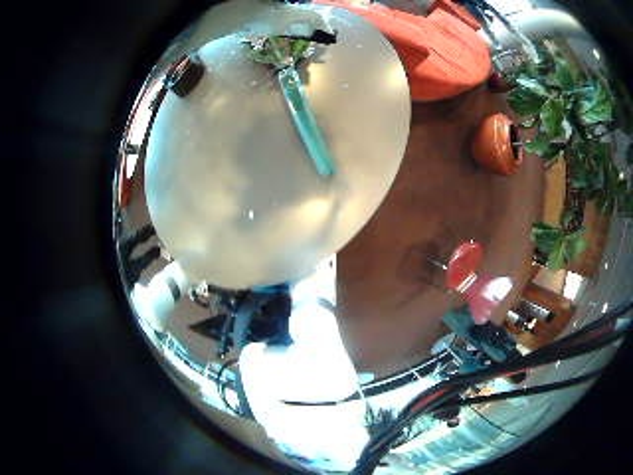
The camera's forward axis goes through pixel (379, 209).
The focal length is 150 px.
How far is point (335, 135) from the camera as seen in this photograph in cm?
29.6

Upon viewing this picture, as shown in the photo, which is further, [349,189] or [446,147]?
[446,147]

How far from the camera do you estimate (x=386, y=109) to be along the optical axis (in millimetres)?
327

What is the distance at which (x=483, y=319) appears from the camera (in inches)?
30.36

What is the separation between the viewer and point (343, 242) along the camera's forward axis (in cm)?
33.4

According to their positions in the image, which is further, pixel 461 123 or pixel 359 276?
pixel 461 123

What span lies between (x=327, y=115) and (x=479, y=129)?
1579 mm

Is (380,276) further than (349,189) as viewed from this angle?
Yes

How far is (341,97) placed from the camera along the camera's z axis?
285 millimetres

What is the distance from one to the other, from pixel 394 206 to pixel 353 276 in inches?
27.55

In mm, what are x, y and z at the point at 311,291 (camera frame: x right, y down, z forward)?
(-154, 185, 287)

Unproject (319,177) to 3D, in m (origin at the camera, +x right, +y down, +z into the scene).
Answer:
(-0.129, -0.068, 0.297)

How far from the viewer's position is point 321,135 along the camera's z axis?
28.5 centimetres

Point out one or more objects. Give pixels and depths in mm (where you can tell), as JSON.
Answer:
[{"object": "reddish-brown floor", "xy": [406, 248], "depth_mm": 1354}, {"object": "orange sofa", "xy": [426, 50]}, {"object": "small orange stool", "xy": [495, 143], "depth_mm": 1045}]

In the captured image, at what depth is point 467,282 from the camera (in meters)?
1.126

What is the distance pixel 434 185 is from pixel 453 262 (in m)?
0.723

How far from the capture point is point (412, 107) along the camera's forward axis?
3.890 feet

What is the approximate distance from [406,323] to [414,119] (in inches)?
89.23
